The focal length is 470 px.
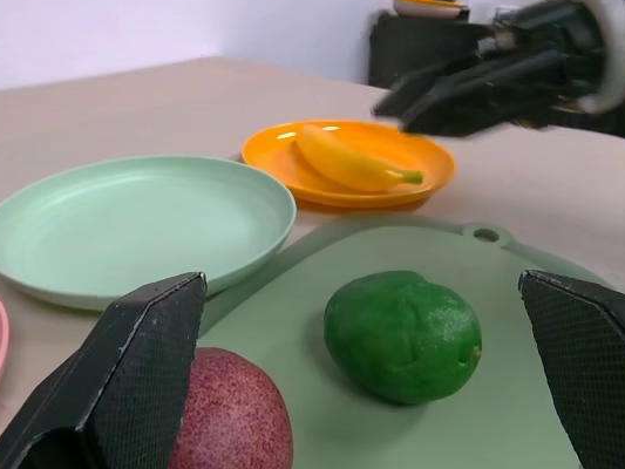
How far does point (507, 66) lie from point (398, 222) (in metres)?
0.15

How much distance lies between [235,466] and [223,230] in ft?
0.72

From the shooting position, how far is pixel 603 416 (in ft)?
0.23

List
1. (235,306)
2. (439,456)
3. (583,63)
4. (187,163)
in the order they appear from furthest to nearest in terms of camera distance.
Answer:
(187,163)
(235,306)
(583,63)
(439,456)

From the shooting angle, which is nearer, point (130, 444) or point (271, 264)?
point (130, 444)

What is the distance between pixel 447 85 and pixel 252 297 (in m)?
0.15

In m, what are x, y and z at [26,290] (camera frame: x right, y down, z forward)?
(-0.146, 0.029, 0.237)

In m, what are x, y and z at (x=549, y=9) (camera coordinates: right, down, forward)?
(0.113, -0.108, 0.220)

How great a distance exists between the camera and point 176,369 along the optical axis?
8.5 centimetres

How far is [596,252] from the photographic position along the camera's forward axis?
31.8 cm

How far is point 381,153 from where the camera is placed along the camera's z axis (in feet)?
1.54

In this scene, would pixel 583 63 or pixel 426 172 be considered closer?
pixel 583 63

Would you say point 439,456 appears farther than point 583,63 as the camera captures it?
No

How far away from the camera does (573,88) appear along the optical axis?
0.21 m

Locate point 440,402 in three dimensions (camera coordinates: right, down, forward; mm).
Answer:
(56, 75, 201)

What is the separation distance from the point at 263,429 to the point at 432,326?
0.246 ft

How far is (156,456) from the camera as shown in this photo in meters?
0.07

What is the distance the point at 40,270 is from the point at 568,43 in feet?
1.00

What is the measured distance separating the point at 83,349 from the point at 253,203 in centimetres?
29.0

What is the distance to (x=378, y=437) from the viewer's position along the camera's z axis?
0.18 metres

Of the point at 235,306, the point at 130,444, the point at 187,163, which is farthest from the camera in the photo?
the point at 187,163

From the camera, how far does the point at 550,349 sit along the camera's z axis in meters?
0.09

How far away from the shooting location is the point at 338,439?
184 millimetres
